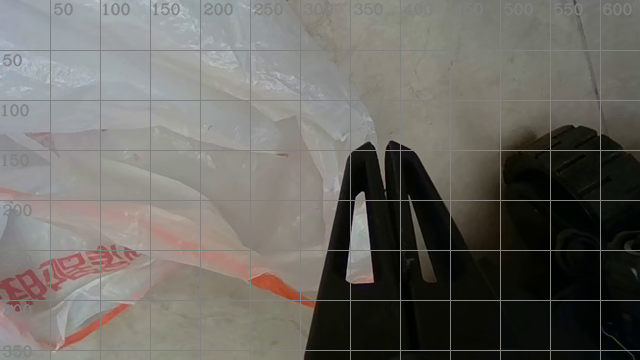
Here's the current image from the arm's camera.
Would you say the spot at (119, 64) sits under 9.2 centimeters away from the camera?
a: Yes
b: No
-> b: No
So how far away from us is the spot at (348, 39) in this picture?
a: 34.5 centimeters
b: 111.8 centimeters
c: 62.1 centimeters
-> a: 34.5 centimeters
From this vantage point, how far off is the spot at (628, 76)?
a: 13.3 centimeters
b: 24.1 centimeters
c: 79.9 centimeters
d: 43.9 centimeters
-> d: 43.9 centimeters
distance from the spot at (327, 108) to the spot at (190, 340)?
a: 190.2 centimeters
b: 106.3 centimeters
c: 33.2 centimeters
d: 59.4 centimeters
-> c: 33.2 centimeters
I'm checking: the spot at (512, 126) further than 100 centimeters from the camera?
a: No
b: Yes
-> a: No
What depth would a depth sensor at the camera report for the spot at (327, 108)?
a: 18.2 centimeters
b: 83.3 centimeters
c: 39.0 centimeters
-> a: 18.2 centimeters
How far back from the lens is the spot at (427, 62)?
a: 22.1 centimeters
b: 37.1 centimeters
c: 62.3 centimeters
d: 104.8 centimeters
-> b: 37.1 centimeters
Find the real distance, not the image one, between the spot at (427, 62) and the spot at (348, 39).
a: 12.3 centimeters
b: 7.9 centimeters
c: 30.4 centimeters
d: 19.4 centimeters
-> b: 7.9 centimeters
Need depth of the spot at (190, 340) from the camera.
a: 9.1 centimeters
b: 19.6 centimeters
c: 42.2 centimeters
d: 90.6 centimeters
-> c: 42.2 centimeters
